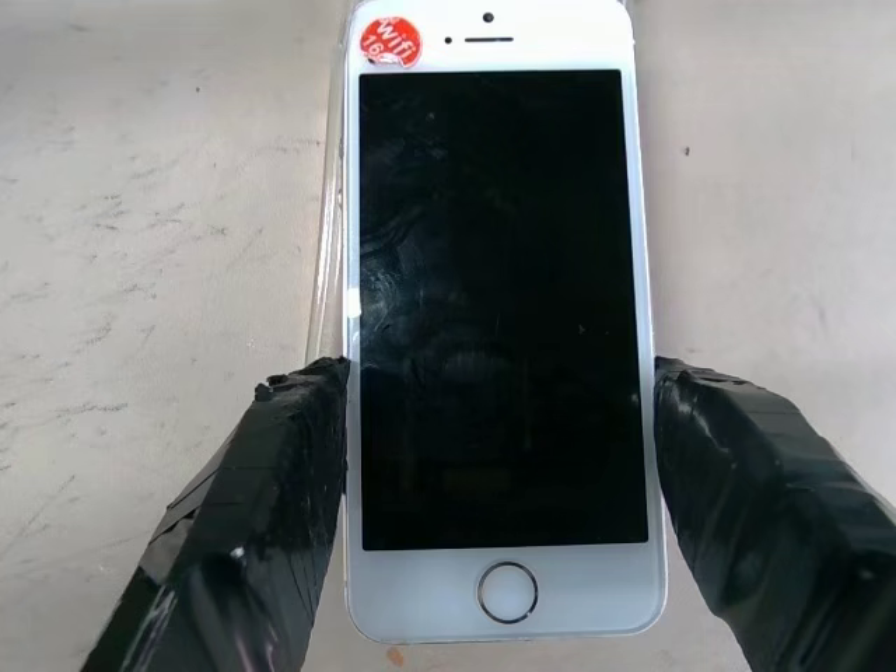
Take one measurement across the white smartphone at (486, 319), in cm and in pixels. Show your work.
Actual size ~ 5.4 cm
Edges: (344, 321), (650, 318)
Apparent size = sqrt((650 - 344)**2 + (321 - 318)**2) = 306 px
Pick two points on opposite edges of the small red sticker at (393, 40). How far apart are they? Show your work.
Actual size ~ 1.1 cm
Edges: (361, 36), (421, 44)
Apparent size = sqrt((421 - 361)**2 + (44 - 36)**2) = 61 px
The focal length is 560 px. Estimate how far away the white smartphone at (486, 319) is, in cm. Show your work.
Depth = focal length * actual size / apparent size = 560 * 5.4 / 306 = 9.9 cm
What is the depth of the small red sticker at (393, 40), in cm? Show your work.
Depth = focal length * actual size / apparent size = 560 * 1.1 / 61 = 10.1 cm
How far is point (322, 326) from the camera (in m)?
0.110
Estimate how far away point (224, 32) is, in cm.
11.1
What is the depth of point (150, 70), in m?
0.110
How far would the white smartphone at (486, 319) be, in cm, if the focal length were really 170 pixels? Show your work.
Depth = focal length * actual size / apparent size = 170 * 5.4 / 306 = 3.0 cm
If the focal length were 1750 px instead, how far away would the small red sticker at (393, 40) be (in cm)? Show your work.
Depth = focal length * actual size / apparent size = 1750 * 1.1 / 61 = 31.6 cm
